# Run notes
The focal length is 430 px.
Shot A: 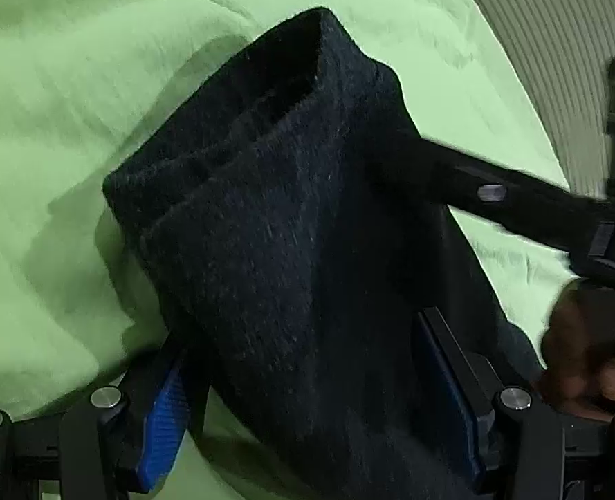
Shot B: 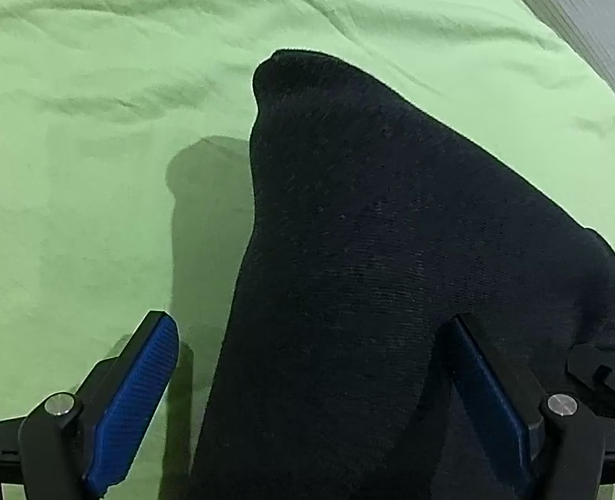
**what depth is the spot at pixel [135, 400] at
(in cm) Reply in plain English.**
Roughly 8.8 cm from the viewpoint.

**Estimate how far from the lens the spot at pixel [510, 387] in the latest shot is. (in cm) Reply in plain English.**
8.3 cm.

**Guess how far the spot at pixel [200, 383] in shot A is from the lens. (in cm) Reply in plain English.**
Maybe 10.0 cm.

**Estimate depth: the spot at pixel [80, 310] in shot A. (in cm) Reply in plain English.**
I'd say 8.8 cm.

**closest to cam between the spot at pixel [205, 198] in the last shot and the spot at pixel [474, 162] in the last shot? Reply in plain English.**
The spot at pixel [474, 162] in the last shot is in front.

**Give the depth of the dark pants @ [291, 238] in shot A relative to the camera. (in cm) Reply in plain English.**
The depth is 9.6 cm.

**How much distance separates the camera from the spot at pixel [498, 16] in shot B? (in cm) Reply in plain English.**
Somewhere near 39.6 cm.

